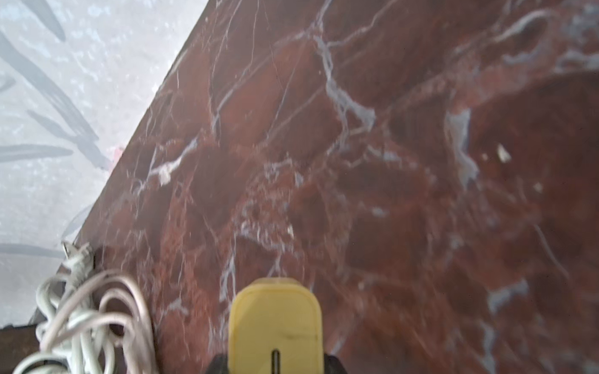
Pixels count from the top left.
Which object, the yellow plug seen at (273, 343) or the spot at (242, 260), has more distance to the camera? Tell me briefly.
My answer is the spot at (242, 260).
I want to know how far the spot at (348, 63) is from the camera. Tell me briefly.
16.8 cm.
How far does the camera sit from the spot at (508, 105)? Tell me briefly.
Maybe 12.0 cm.
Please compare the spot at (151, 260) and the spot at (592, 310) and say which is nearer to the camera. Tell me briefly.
It looks like the spot at (592, 310) is nearer.
